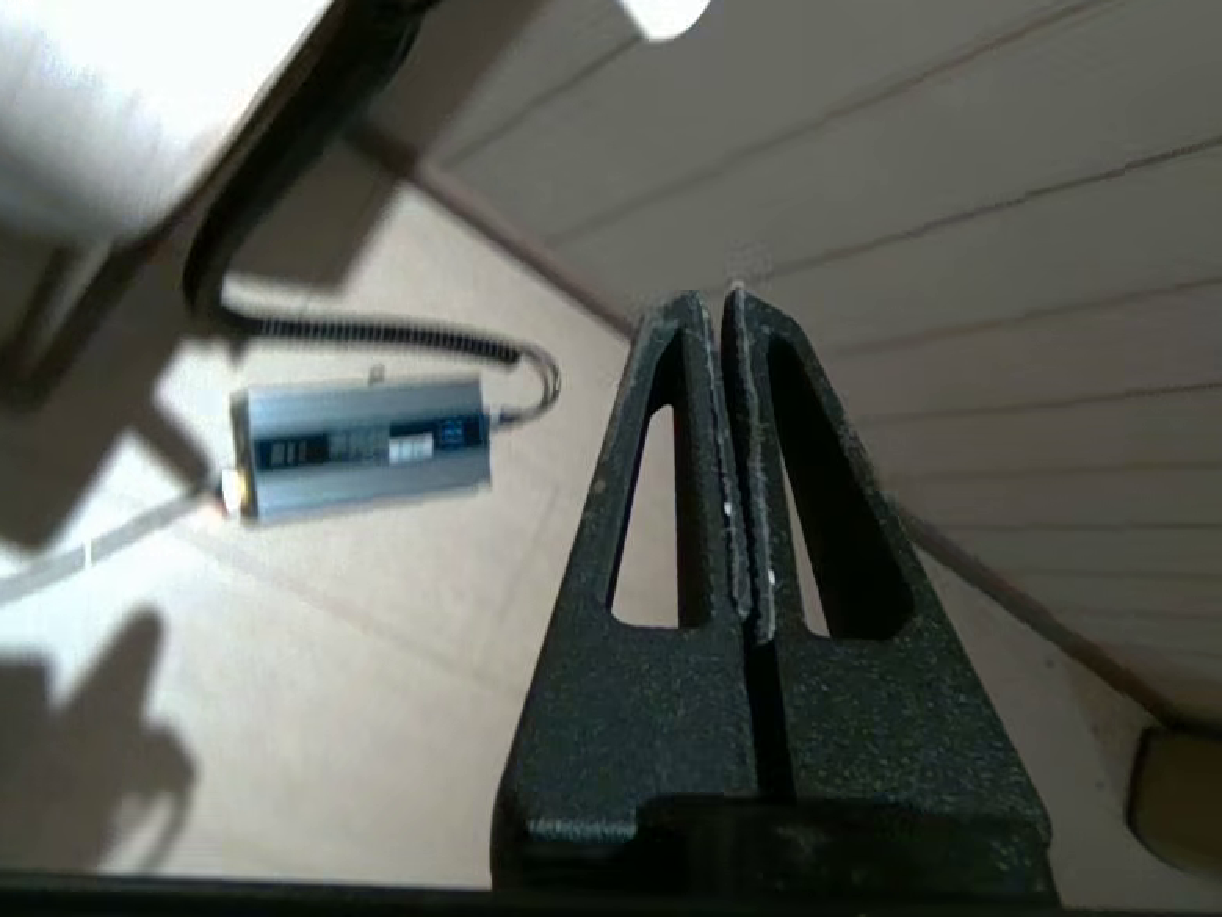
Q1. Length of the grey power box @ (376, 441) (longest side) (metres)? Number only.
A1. 0.247

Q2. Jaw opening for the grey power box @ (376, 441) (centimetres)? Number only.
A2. 11.1

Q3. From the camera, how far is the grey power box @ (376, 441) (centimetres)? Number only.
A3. 100.0

